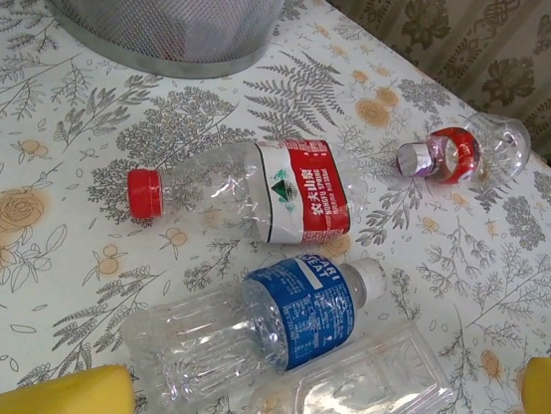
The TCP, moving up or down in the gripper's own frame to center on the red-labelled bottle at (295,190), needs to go 20 mm down.
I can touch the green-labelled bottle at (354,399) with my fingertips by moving 17 mm to the right, 94 mm down and 78 mm forward.
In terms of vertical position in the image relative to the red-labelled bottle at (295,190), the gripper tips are further down.
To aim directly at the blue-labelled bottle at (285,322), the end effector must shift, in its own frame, down.
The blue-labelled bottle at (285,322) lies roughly 116 mm from the fingertips.
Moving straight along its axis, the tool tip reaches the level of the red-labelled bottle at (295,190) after 203 mm.
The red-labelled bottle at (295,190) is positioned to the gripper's left.
